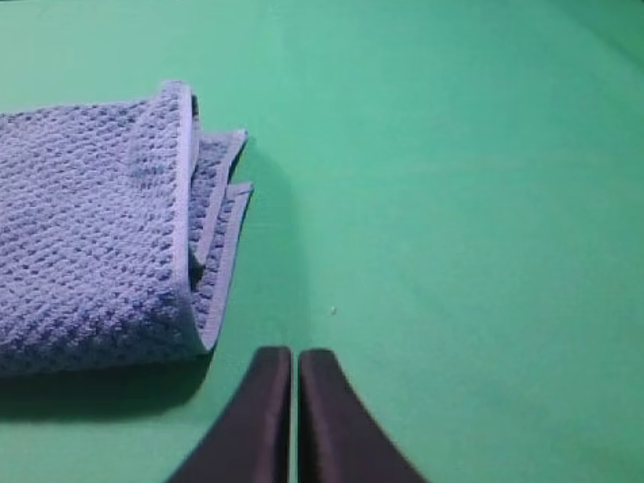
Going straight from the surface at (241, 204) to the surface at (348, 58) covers 7.5 inches.
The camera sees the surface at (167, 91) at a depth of 15.0 inches.
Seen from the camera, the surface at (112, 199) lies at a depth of 13.6 inches.
